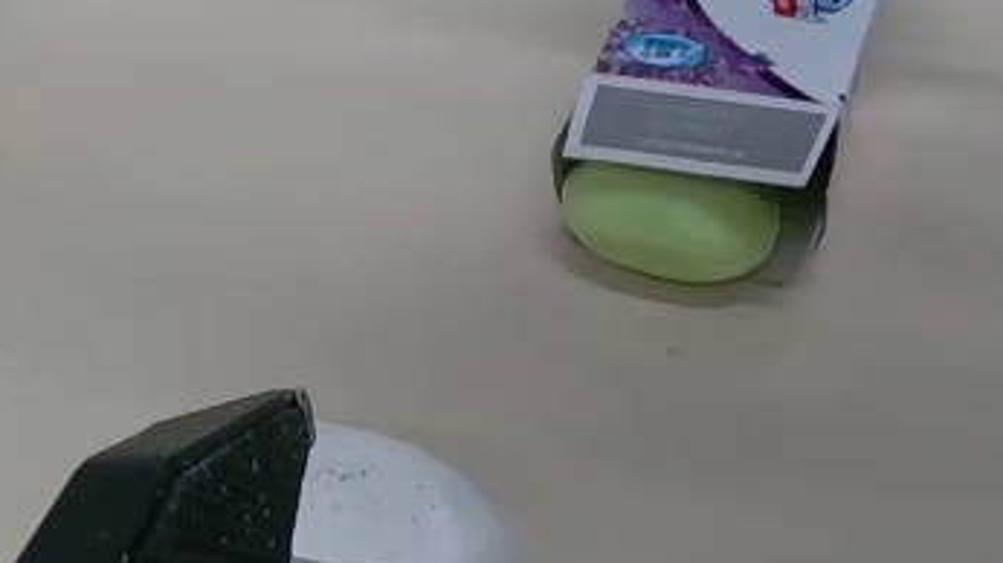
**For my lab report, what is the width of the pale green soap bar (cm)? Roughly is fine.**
2

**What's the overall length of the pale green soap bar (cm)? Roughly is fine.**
5

